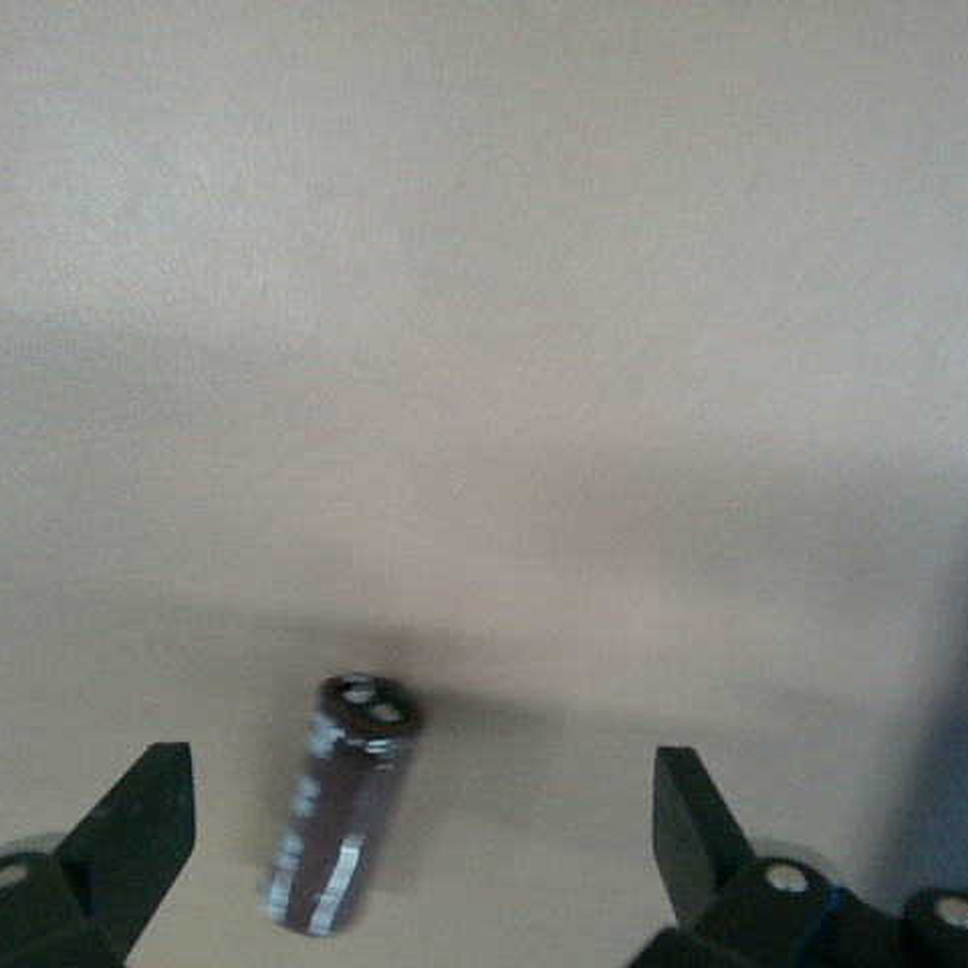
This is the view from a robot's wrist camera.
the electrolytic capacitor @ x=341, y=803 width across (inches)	1.0
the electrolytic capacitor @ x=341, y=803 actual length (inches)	2.7
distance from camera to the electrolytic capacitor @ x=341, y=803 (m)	0.195
